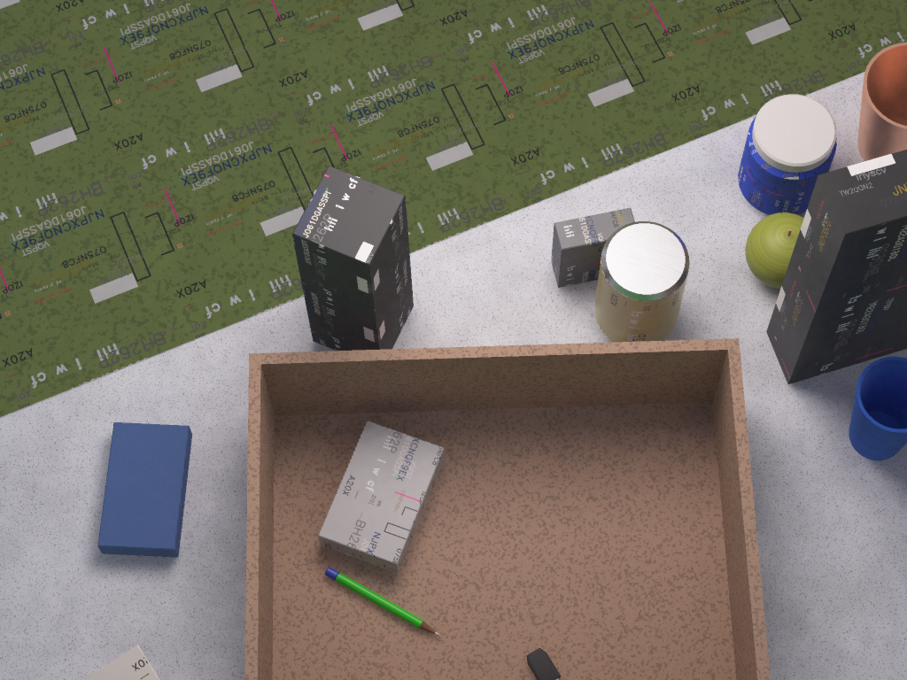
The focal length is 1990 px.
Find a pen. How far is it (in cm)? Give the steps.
Position in the image: (378, 600)
Opposite edges: (326, 570), (439, 635)
Apparent span = √((439 - 326)² + (635 - 570)²) = 130 px
True span ≈ 11.0 cm
Distance = focal length · true span / apparent span = 1990 · 11.0 / 130 = 168.4 cm
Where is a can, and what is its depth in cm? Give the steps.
Position in the image: (641, 282)
Opposite edges: (599, 277), (684, 288)
Apparent span = √((684 - 599)² + (288 - 277)²) = 86 px
True span ≈ 7.1 cm
Distance = focal length · true span / apparent span = 1990 · 7.1 / 86 = 164.3 cm
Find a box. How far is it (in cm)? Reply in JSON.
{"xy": [354, 263], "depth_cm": 156.3}
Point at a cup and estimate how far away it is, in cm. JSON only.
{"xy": [883, 406], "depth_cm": 171.7}
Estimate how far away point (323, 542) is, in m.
1.673
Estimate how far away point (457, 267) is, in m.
1.789
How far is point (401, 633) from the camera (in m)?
1.654
